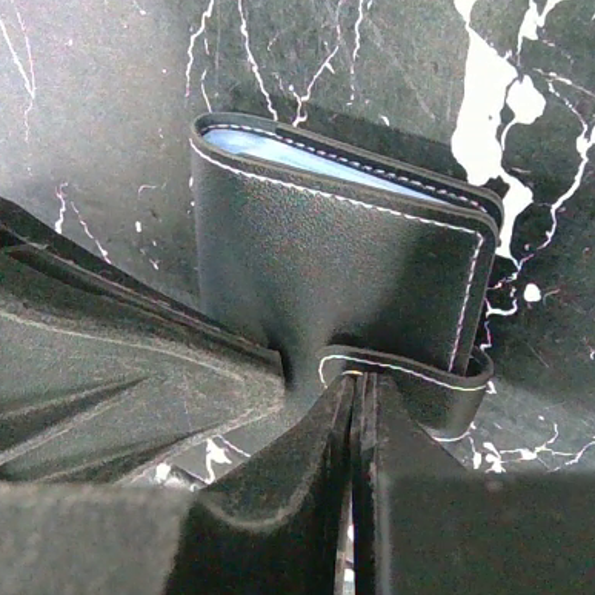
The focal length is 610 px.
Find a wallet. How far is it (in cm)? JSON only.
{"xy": [346, 255], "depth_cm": 13.2}
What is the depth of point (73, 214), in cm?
19.5
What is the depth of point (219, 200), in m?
0.137
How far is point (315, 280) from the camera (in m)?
0.140
